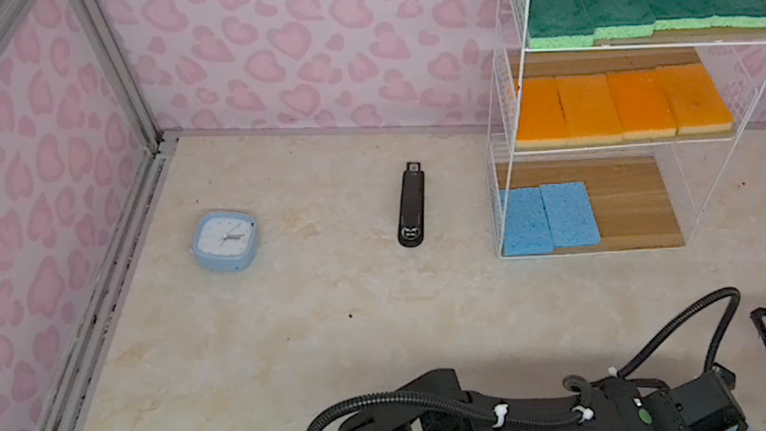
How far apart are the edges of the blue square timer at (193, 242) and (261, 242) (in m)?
0.105
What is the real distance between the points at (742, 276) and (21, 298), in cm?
104.3
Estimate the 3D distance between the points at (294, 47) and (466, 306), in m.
0.514
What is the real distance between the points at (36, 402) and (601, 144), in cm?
85.7
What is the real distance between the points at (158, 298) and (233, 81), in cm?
39.6
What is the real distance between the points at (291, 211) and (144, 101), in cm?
35.1
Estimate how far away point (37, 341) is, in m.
0.942
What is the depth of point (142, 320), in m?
1.004
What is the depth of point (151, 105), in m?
1.211
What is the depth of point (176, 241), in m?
1.087
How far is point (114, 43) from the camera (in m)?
1.097
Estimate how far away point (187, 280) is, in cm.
103.3
